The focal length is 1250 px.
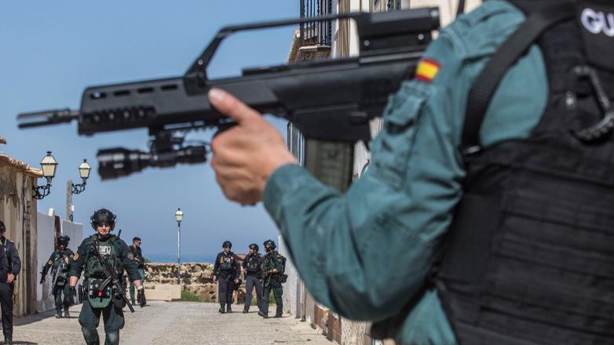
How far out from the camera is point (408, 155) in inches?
81.0

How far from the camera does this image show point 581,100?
6.92ft

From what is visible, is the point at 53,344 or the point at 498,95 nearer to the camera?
the point at 498,95

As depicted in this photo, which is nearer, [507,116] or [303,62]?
[507,116]

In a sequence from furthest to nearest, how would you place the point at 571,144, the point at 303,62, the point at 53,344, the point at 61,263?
the point at 61,263, the point at 53,344, the point at 303,62, the point at 571,144

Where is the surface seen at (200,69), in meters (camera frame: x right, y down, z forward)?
(-0.21, -0.21, 2.51)

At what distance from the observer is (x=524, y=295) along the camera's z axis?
6.98 feet

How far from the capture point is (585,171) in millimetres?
2111

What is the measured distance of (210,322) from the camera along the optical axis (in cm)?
2849

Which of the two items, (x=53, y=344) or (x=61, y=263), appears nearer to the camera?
(x=53, y=344)

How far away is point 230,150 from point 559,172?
0.62m

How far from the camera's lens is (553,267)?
2.12 m

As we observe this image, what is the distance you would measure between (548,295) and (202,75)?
2.73 feet

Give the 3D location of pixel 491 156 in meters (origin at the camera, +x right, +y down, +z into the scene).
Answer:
(0.31, -0.03, 2.10)

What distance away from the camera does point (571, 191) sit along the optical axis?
2109 millimetres

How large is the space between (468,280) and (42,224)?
1317 inches

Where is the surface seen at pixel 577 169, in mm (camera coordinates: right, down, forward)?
(459, -5, 2108)

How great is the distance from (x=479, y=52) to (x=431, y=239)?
0.33m

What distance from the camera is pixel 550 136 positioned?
6.86ft

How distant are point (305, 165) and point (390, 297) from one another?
474 mm

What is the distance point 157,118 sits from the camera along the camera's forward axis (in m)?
2.51

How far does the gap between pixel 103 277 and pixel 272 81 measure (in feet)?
39.5

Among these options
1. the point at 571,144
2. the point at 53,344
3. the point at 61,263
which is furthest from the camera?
the point at 61,263
